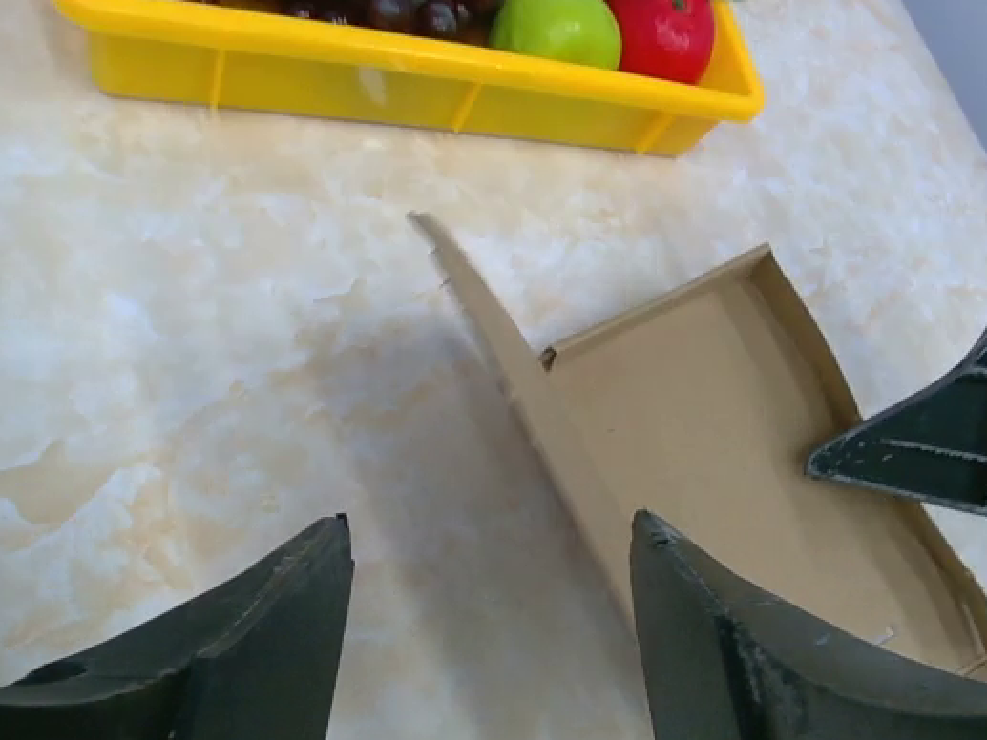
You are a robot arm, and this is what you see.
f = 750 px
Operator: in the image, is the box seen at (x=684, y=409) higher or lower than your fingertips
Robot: Higher
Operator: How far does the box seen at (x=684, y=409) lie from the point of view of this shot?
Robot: Roughly 391 mm
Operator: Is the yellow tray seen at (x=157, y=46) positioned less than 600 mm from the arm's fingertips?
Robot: Yes
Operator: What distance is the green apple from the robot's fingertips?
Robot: Roughly 331 mm
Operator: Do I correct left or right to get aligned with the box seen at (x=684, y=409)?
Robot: Right
